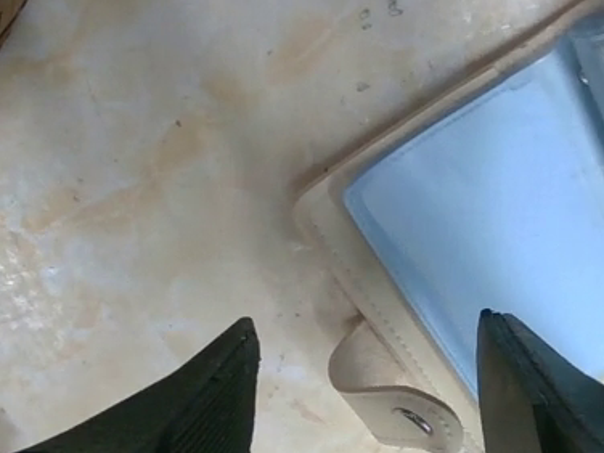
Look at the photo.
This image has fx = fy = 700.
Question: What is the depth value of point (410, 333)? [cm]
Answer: 18.0 centimetres.

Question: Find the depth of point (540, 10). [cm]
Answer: 15.8 centimetres.

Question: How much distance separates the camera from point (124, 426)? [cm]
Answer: 9.0 centimetres.

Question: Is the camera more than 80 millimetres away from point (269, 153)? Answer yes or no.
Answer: Yes.

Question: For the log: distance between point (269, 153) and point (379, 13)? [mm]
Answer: 41 millimetres.

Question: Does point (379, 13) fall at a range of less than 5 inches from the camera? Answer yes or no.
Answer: No.

